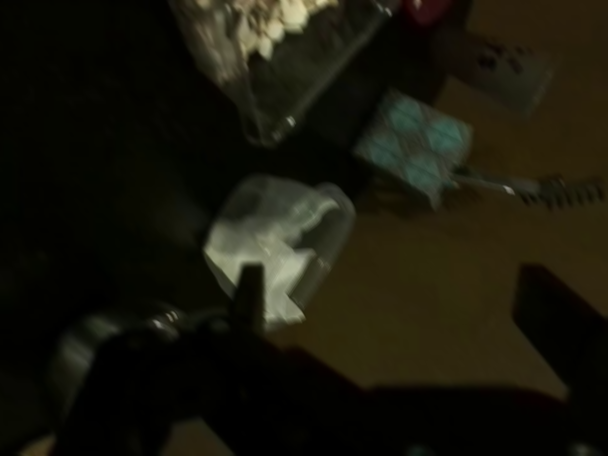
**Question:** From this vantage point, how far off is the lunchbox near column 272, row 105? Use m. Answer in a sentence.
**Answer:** The camera is 0.320 m from the lunchbox near column 272, row 105.

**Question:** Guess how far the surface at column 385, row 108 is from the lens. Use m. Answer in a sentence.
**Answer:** It's 0.645 m away.

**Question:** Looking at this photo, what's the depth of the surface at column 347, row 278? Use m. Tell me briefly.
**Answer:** Roughly 0.751 m from the viewpoint.

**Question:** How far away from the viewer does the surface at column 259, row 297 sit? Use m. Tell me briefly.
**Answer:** About 0.137 m.

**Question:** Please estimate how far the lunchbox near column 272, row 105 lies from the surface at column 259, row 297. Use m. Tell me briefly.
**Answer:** ~0.211 m

